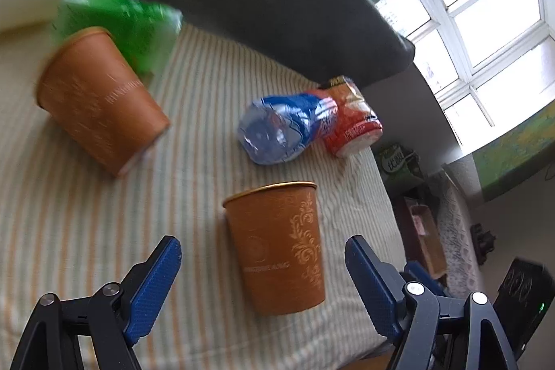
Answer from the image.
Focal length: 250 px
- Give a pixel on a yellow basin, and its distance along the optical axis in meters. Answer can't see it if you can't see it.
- can't see it
